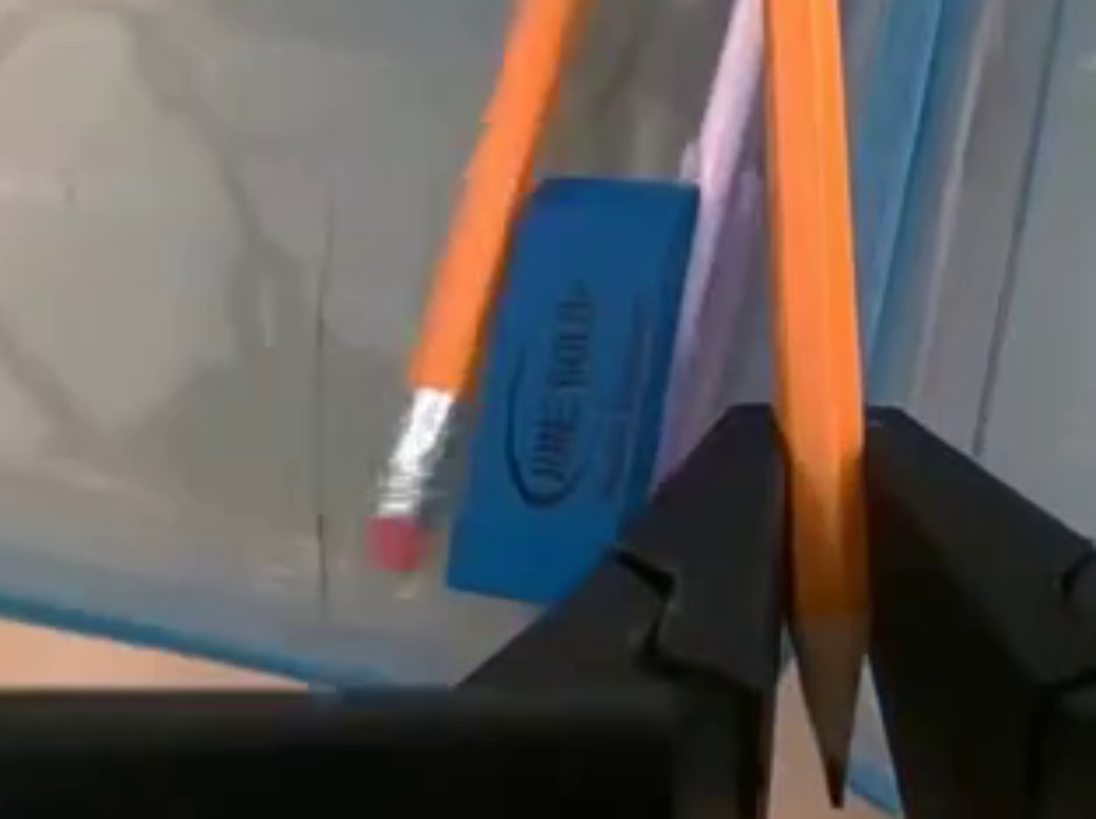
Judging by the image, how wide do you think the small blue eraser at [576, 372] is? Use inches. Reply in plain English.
Maybe 0.8 inches.

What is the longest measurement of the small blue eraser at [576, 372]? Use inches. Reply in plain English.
Roughly 2.0 inches.

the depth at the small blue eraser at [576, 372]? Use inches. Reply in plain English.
That's 5.2 inches.

